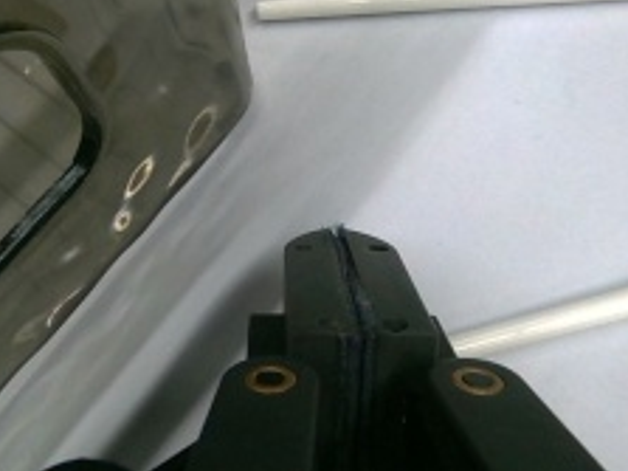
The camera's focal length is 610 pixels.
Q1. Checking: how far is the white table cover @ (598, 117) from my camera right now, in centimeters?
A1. The camera is 12.5 cm from the white table cover @ (598, 117).

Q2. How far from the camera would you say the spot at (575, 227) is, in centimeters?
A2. Approximately 11.9 cm.

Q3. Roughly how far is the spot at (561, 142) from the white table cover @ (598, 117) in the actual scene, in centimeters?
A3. My estimate is 0.9 cm.

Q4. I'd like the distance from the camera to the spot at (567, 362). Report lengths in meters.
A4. 0.112 m, roughly.

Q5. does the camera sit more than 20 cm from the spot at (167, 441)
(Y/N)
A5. N

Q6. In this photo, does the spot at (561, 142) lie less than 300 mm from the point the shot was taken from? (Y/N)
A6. Y

